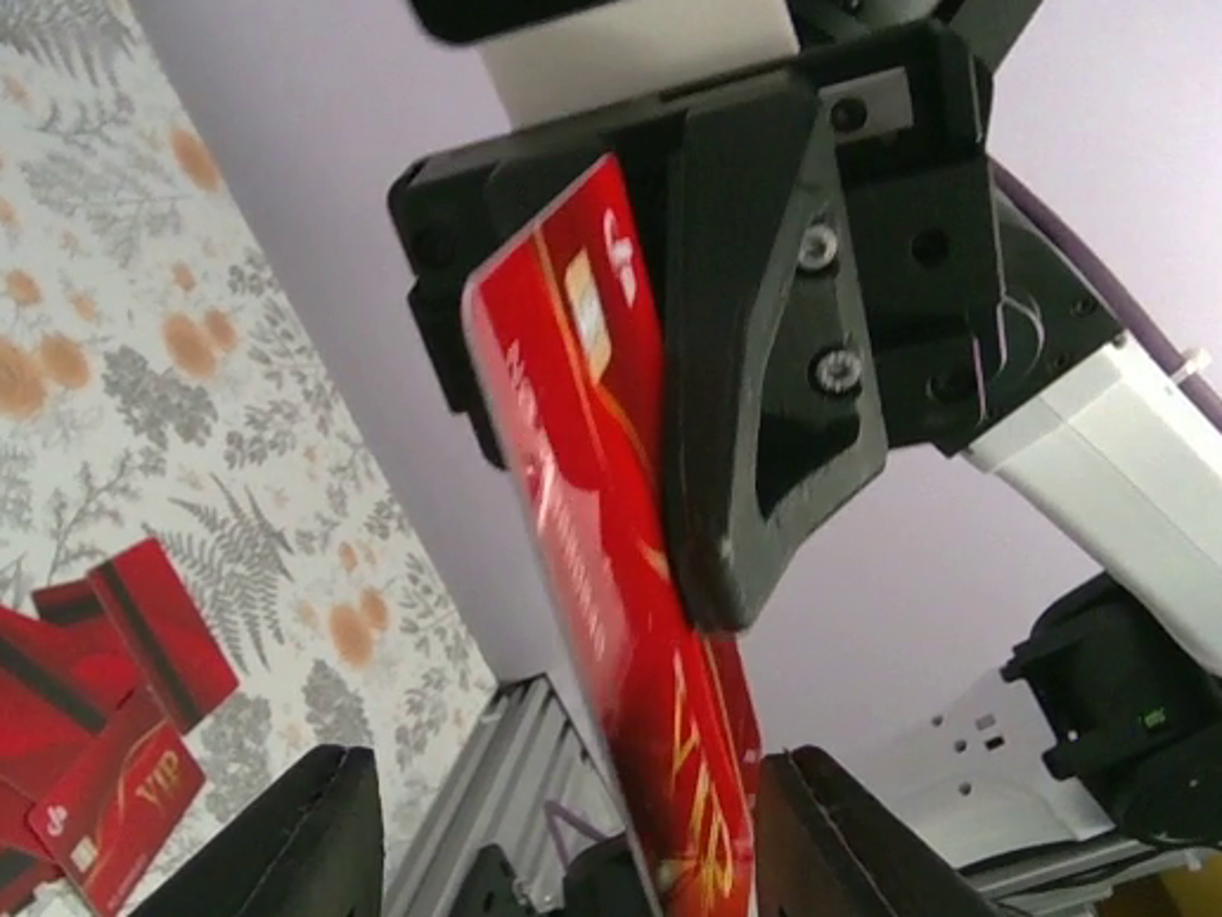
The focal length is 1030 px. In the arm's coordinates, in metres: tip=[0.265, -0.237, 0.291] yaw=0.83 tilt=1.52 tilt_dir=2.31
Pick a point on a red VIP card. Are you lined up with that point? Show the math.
Red VIP card: at (112, 806)
Where the gripper would land, going straight down: (573, 801)
Offset right in the image ≈ 0.125 m, ignoring height (the point only appears left of the landing spot because of the viewpoint)
Offset up in the image ≈ 0.205 m
Image right, in the arm's axes = (cos(yaw), sin(yaw)) = (cos(0.83), sin(0.83)) = (0.675, 0.738)
Image up, in the arm's axes = (-sin(yaw), cos(yaw)) = (-0.738, 0.675)
Move = offset right * image right + offset up * image up = 0.125 * (0.675, 0.738) + 0.205 * (-0.738, 0.675) = (-0.067, 0.231) m
New position = tip + move = (0.265, -0.237) + (-0.067, 0.231) = (0.198, -0.006) m
Length of the move = sqrt((-0.067)^2 + 0.231^2) = 0.241 m
Lined up (within 0.02 m)? 0.241 >= 0.02, so no
